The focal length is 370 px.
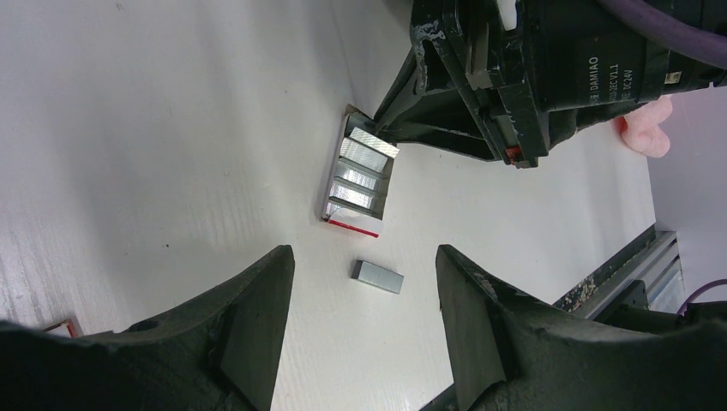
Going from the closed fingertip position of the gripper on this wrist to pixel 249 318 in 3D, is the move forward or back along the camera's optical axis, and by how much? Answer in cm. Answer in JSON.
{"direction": "back", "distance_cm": 5.7}

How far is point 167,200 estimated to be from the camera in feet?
0.57

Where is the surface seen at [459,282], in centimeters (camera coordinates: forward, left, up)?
(11.1, -2.7, -2.3)

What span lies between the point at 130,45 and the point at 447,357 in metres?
0.28

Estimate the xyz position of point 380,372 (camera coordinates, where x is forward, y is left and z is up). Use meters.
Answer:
(0.242, -0.007, -0.108)

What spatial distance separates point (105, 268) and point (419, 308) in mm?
190

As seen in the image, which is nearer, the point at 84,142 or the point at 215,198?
the point at 84,142

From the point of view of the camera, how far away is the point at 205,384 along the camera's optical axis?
0.07 meters

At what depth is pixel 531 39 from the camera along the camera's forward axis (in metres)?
0.12

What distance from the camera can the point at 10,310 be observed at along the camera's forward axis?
13.9cm

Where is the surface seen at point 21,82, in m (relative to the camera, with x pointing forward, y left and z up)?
(0.144, 0.137, 0.049)

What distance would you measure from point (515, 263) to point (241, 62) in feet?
0.93

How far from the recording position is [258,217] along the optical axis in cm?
19.8

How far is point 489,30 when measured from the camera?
0.363 feet

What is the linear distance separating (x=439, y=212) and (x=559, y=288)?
19.9 centimetres

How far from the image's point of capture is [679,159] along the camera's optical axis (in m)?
0.62

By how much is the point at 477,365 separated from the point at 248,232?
0.14m

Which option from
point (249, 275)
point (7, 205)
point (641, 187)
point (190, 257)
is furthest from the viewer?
point (641, 187)

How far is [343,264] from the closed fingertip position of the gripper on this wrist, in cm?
8.3

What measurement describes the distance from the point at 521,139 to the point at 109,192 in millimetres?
178

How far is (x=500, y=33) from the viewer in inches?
4.34

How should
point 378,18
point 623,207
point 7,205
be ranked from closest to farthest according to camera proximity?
point 7,205
point 378,18
point 623,207

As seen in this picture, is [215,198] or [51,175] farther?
[215,198]

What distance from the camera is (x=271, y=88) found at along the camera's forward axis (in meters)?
0.21

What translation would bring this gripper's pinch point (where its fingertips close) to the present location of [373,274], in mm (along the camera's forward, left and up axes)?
(84, -4, -24)

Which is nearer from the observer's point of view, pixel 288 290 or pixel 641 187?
pixel 288 290

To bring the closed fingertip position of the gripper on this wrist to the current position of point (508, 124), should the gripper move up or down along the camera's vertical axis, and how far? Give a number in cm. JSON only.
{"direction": "up", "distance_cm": 5.3}
